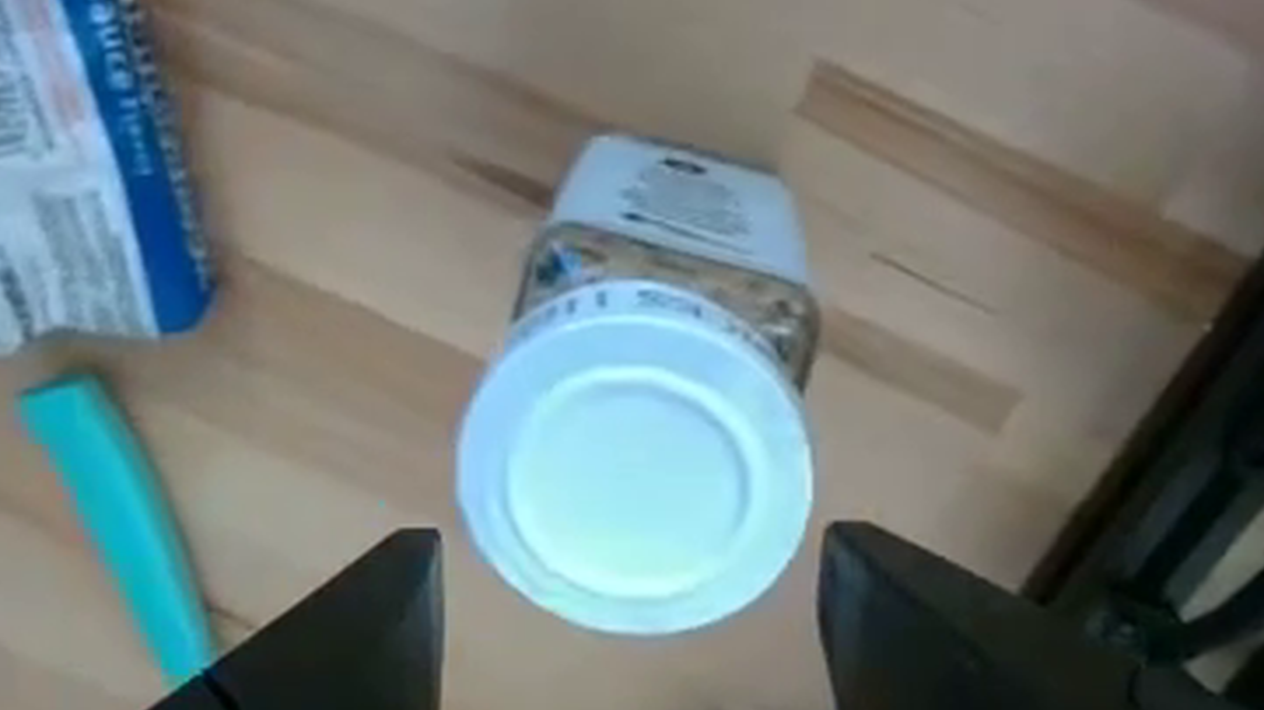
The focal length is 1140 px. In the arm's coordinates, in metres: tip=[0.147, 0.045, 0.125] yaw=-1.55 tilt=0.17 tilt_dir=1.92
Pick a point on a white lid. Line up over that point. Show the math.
White lid: at (635, 494)
Going straight down, the gripper lands at: (678, 448)
Error right in the image ≈ -0.005 m
Error up in the image ≈ -0.007 m
Image right, in the arm's axes = (cos(yaw), sin(yaw)) = (cos(-1.55), sin(-1.55)) = (0.021, -1.000)
Image up, in the arm's axes = (-sin(yaw), cos(yaw)) = (1.000, 0.021)
Move = error right × image right + error up × image up = -0.005 × (0.021, -1.000) + (-0.007) × (1.000, 0.021) = (-0.007, 0.005) m
Target = tip + move = (0.147, 0.045) + (-0.007, 0.005) = (0.140, 0.050) m
Distance to move = √((-0.007)² + 0.005²) = 0.009 m
Already lined up (within 0.02 m)? 0.009 < 0.02, so yes
